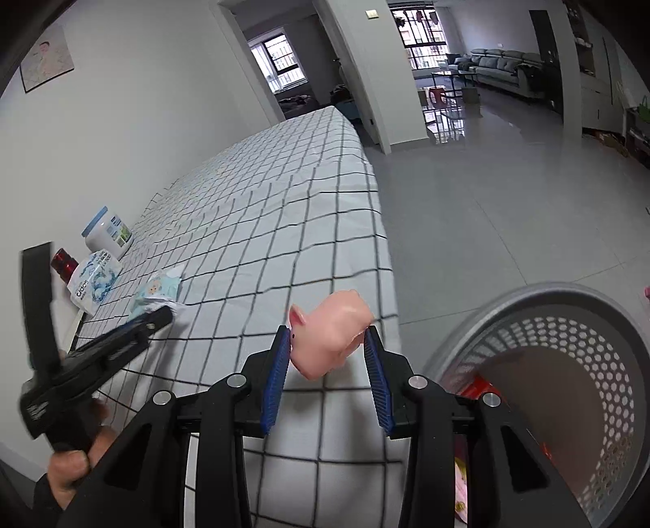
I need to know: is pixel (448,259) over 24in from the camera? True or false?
true
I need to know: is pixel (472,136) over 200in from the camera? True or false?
false
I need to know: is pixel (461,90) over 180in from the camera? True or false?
false
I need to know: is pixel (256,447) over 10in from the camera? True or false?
false
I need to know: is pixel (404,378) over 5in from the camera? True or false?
false
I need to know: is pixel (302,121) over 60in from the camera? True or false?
false
